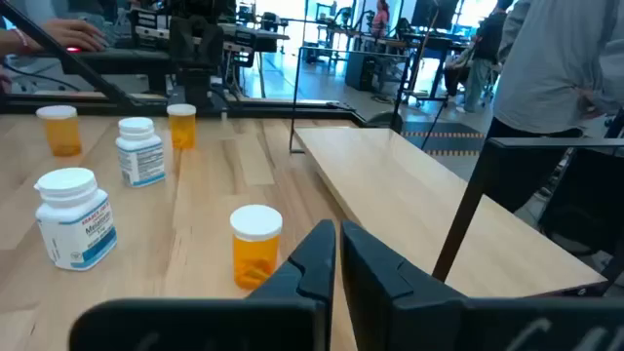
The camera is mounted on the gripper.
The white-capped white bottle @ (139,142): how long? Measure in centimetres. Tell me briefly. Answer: close to 8.9 cm
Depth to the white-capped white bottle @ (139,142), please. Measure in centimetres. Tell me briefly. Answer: It's about 39.6 cm away.
